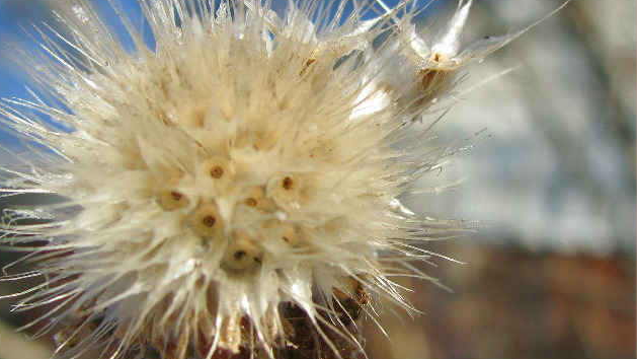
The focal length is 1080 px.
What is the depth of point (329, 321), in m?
0.06
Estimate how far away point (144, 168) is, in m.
0.06
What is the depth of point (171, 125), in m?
0.06
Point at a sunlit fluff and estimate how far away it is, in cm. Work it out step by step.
Location: (228, 160)
Edges: (21, 294), (515, 34)
Size in pixels = √((515 - 21)² + (294 - 34)²) = 558 px
Real size ≈ 3.1 cm
Depth = focal length · real size / size in pixels = 1080 · 3.1 / 558 = 6.0 cm
